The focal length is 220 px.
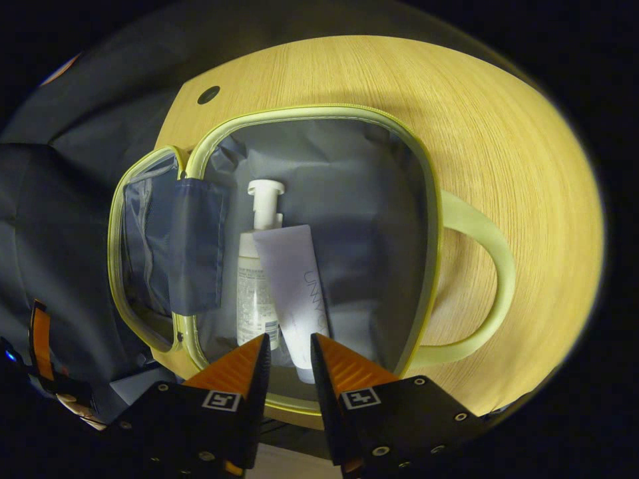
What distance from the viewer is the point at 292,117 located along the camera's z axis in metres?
0.163

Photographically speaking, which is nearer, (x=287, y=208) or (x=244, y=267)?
(x=244, y=267)

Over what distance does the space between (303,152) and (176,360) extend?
16.56 inches

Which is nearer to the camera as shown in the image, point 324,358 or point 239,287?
point 324,358

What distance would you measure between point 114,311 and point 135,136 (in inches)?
24.35

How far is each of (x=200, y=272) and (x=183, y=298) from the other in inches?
1.38

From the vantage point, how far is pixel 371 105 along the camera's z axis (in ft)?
0.678

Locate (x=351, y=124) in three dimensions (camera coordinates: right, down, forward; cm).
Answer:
(3.0, -10.6, 15.1)

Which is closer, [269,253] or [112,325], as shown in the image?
[269,253]

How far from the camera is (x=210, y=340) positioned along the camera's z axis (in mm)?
184

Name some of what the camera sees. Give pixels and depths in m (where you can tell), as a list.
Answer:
- loop handle (488, 266)
- wooden table (508, 146)
- pale tube (298, 293): 0.171 m
- white pump bottle (255, 266): 0.169 m
- suitcase (308, 113): 0.155 m

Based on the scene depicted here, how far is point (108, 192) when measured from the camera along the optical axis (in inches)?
15.23

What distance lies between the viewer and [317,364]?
0.104 meters

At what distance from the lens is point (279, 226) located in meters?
0.192

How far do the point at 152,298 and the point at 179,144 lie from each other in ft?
1.016

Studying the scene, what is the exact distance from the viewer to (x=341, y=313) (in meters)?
0.187

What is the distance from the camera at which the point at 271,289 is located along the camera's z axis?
0.164 metres

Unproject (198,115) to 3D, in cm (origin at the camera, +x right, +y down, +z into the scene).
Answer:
(-20.5, -26.3, 27.9)
